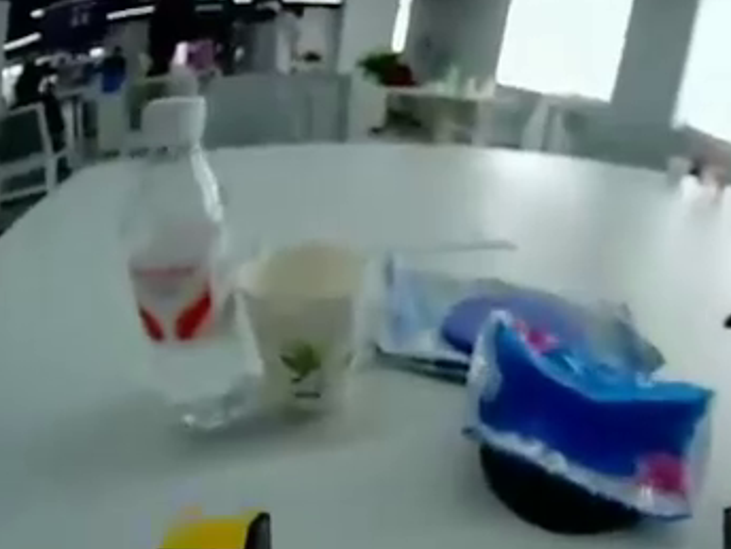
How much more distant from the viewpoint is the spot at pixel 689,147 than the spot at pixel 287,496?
187cm
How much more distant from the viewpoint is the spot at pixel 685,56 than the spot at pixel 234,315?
177cm
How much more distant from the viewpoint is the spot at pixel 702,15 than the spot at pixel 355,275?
156cm
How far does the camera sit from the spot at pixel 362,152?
93cm
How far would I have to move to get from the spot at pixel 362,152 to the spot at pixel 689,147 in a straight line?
224cm
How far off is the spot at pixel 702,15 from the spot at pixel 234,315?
300cm
